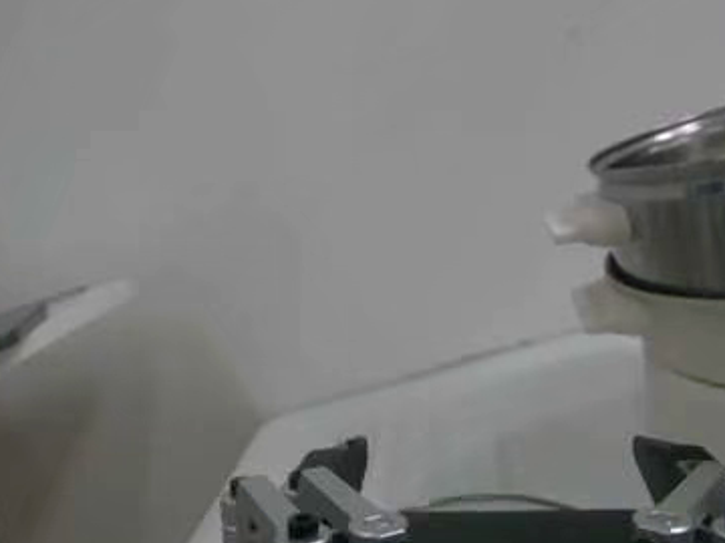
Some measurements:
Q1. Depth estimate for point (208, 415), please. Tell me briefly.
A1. About 32.9 in.

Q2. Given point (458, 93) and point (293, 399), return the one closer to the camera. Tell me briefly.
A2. Looks like point (458, 93).

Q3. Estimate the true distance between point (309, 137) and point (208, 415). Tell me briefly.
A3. Estimated: 14.1 in.

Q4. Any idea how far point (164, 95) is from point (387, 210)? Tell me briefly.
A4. Estimated: 10.5 in.

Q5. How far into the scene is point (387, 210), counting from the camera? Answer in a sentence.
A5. Its depth is about 29.5 in.

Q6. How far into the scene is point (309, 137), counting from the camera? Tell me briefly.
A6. 29.2 in.

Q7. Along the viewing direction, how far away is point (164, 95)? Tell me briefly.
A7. Depth: 29.7 in.

